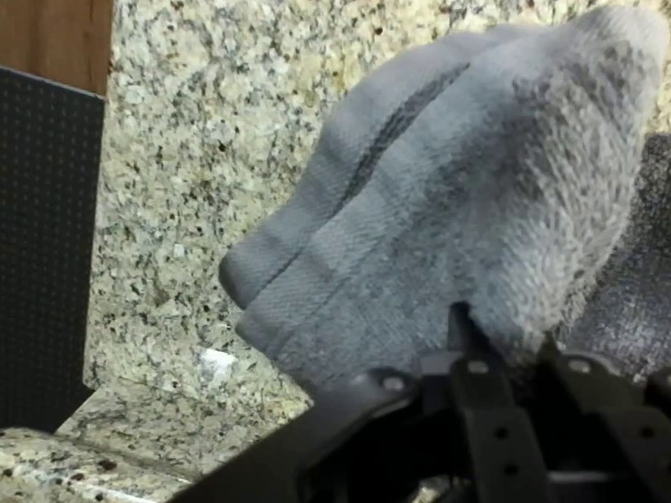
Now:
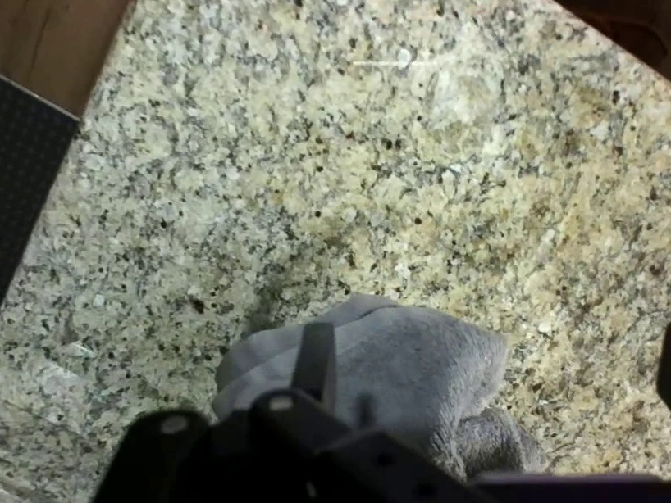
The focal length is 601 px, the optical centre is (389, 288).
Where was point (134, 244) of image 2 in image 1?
[197, 178]
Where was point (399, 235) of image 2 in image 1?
hidden
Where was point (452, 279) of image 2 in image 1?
hidden
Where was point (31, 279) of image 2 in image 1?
[108, 243]
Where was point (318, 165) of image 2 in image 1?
[376, 27]
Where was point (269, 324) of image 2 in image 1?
hidden
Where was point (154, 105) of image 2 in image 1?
[177, 7]
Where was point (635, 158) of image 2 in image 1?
out of view
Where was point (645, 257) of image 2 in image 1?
out of view
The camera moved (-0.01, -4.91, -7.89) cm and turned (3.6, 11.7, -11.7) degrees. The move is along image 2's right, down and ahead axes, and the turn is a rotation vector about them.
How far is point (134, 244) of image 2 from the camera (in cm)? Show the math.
Same point in image 1: (197, 178)
Lens distortion: small
With the camera's turn undone = (197, 178) rotated by (-3.6, -11.7, 11.7) degrees = (80, 156)
Disparity in y = 156 - 244 = -88 px
Pixels from centre = 156 - 288 = -132 px
Depth = (focal length * move down - pixels from centre * move ahead) / disparity = (601 * (-4.91) - (-132) * (-7.89)) / (-88) = (-2950.91 - 1041.48) / (-88) = -3992.39 / (-88) = 45.4 cm
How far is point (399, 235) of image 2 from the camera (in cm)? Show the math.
Same point in image 1: hidden, so can't triangulate
Depth by eye ~ 45.5 cm
